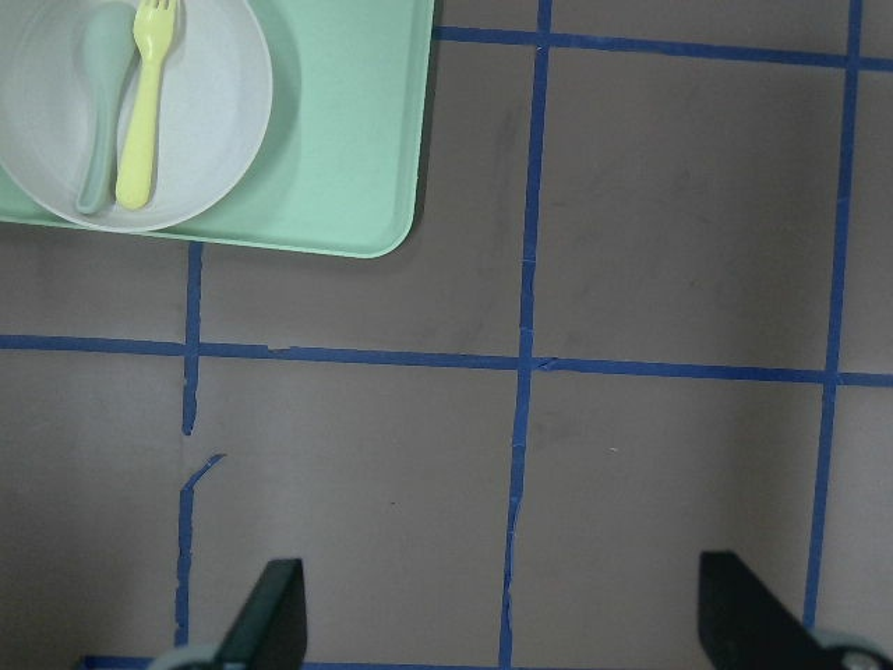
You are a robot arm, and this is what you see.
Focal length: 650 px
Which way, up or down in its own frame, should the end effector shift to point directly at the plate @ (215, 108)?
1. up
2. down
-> 1.
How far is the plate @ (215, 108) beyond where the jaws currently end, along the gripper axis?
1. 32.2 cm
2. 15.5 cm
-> 1.
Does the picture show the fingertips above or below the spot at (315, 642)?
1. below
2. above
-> 2.
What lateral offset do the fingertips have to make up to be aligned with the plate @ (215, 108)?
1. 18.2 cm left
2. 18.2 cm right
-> 1.
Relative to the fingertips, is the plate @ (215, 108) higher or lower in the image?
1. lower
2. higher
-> 2.
